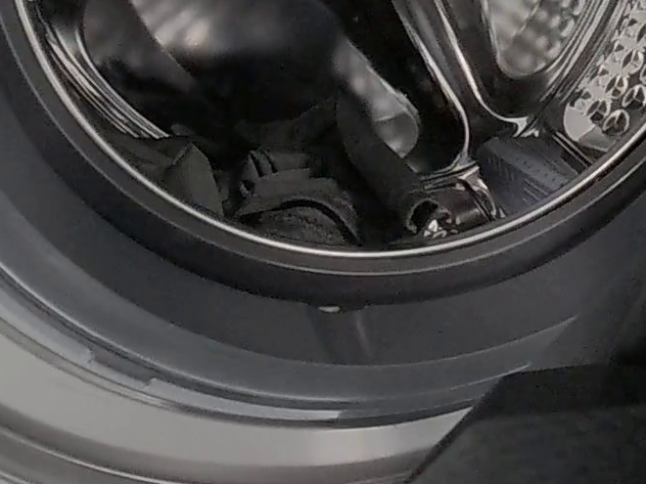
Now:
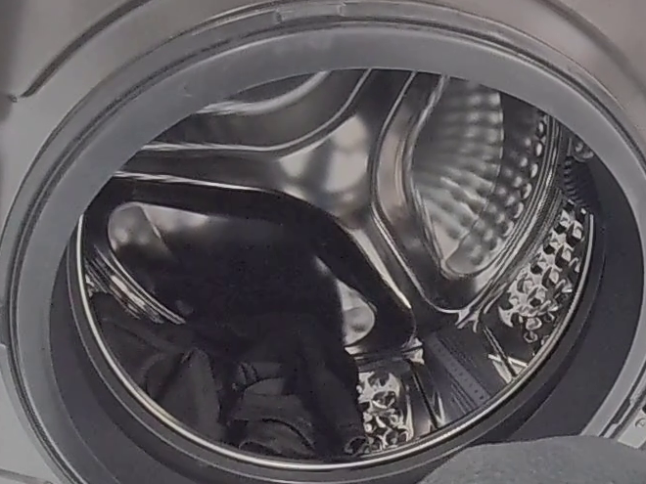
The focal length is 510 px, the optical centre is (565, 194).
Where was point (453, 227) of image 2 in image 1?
[515, 5]
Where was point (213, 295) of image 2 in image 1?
[217, 103]
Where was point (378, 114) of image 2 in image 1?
out of view
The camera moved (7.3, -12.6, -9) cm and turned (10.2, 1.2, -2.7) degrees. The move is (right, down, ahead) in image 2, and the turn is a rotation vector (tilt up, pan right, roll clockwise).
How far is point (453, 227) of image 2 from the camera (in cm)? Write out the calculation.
In image 1: (515, 5)
Lens distortion: too large to triangulate
Estimated depth ≈ 55.8 cm
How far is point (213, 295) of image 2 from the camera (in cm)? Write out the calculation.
In image 1: (217, 103)
Lens distortion: too large to triangulate
Estimated depth ≈ 45.0 cm
